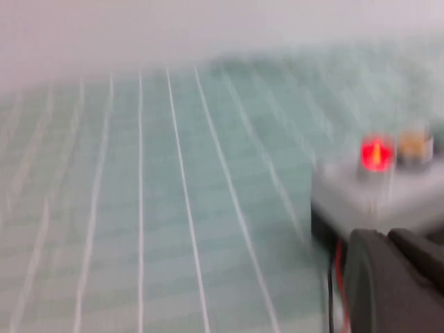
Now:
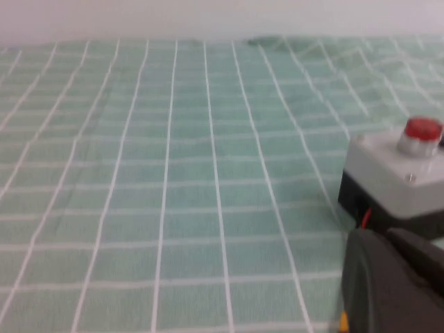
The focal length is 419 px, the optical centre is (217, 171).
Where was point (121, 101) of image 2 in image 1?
[93, 164]
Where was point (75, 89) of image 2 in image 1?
[47, 158]
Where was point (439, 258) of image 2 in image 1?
on the gripper
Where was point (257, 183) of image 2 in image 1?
[231, 231]
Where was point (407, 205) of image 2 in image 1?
hidden
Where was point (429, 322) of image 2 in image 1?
on the gripper
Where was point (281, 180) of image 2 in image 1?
[254, 225]
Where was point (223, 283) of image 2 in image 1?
out of view
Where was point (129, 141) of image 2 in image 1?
[103, 204]
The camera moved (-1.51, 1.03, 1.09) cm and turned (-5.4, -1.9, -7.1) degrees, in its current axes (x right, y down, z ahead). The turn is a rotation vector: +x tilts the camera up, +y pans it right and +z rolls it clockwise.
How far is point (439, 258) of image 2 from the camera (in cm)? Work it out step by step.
In image 1: it moves with the camera, so can't triangulate
Estimated depth: about 9.8 cm
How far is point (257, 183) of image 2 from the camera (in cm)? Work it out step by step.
In image 1: (231, 231)
Lens distortion: small
With the camera's turn undone = (231, 231) rotated by (5.4, 1.9, 7.1) degrees = (240, 193)
Parallax in x = 240 - 257 = -17 px
Pixels from centre = 240 - 217 = 23 px
Depth = (focal length * move right - pixels from centre * move ahead) / parallax = (419 * (-1.51) - 23 * 1.09) / (-17) = (-632.69 - 25.07) / (-17) = -657.76 / (-17) = 38.7 cm
